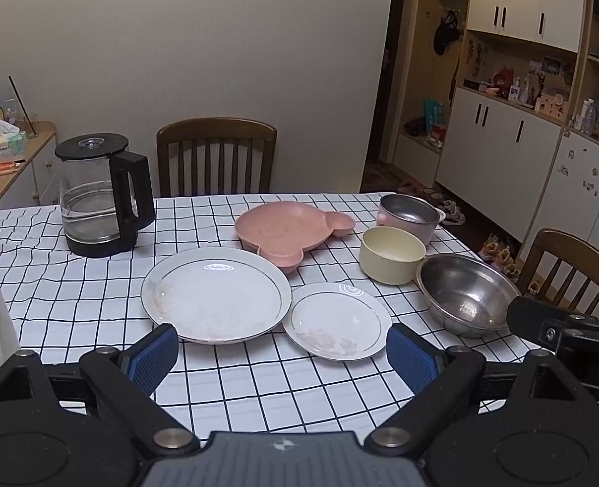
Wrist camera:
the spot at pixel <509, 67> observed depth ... 222.5 centimetres.
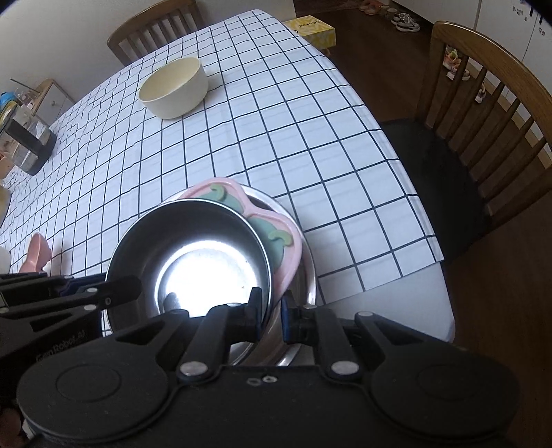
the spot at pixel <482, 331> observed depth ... 69.3 centimetres.
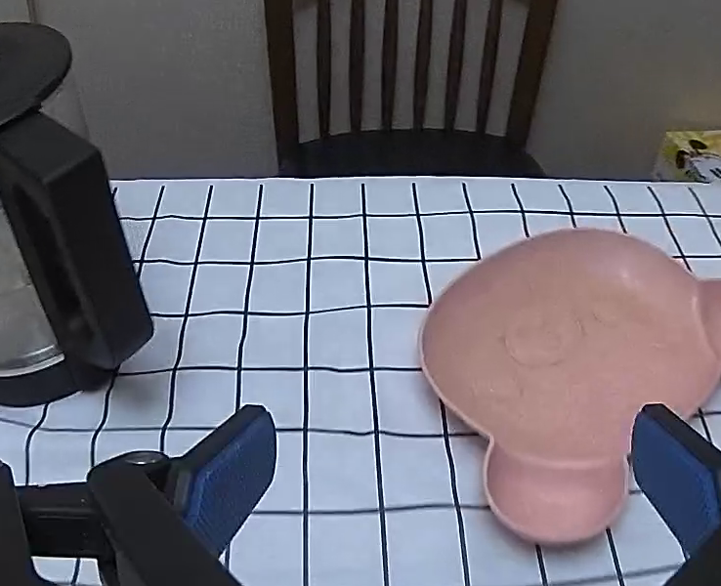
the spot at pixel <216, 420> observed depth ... 38.9 centimetres.
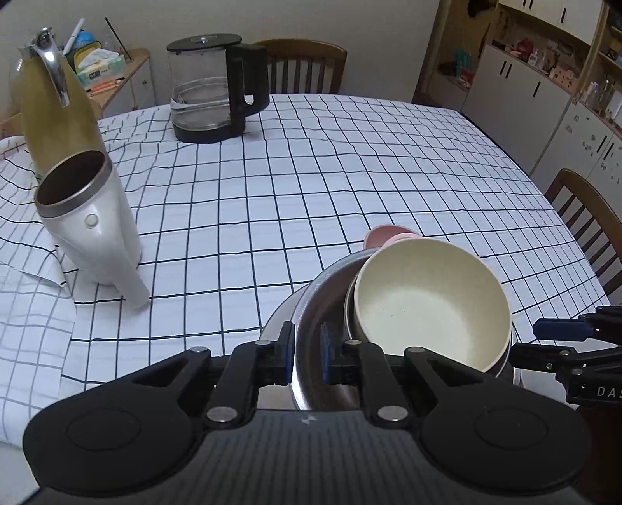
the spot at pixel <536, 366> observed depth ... 15.7 centimetres.
